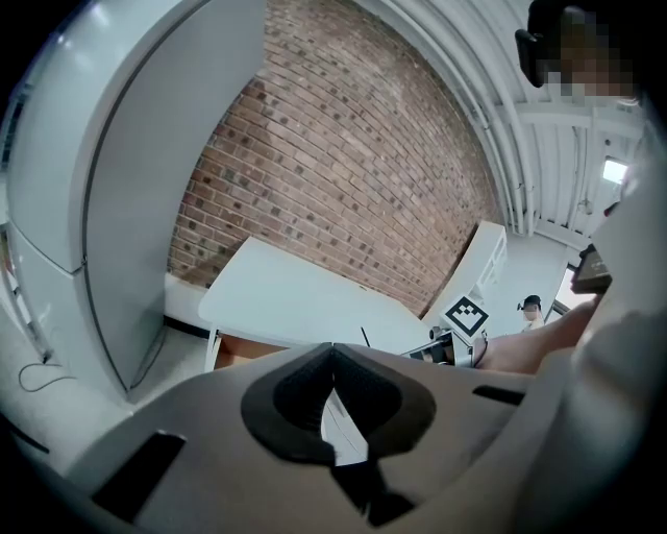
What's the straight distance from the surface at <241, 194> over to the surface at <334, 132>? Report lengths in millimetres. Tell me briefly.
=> Approximately 559 mm.
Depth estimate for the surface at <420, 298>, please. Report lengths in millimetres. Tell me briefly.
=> I'd estimate 1466 mm.
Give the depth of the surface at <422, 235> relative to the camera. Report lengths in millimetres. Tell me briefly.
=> It's about 1135 mm away.
